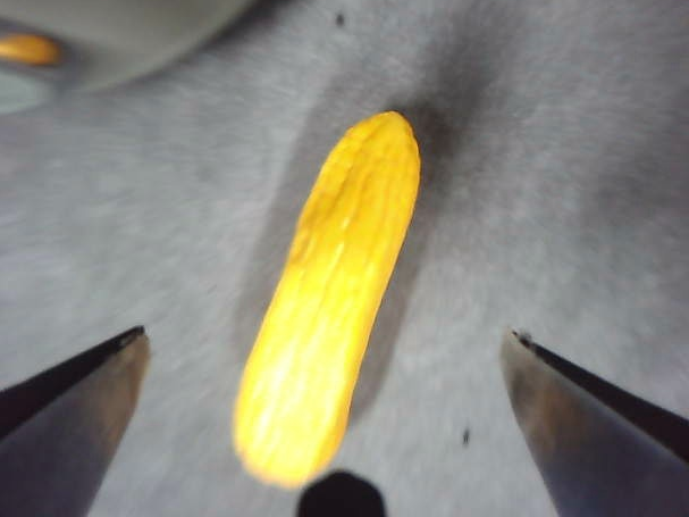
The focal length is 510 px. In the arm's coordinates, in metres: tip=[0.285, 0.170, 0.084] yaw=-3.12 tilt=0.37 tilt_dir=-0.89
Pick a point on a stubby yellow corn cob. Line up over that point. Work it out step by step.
Stubby yellow corn cob: pixel (304, 363)
Spot straight below the gripper: (359, 312)
Offset right in the image ≈ -0.016 m
Offset up in the image ≈ -0.018 m
Image right, in the arm's axes = (cos(yaw), sin(yaw)) = (cos(-3.12), sin(-3.12)) = (-1.000, -0.022)
Image up, in the arm's axes = (-sin(yaw), cos(yaw)) = (0.022, -1.000)
Move = offset right · image right + offset up · image up = -0.016 · (-1.000, -0.022) + (-0.018) · (0.022, -1.000) = (0.016, 0.018) m
New position = tip + move = (0.285, 0.170) + (0.016, 0.018) = (0.301, 0.188) m
Distance to move = √(0.016² + 0.018²) = 0.024 m
Already lined up (within 0.02 m)? 0.024 ≥ 0.02, so no
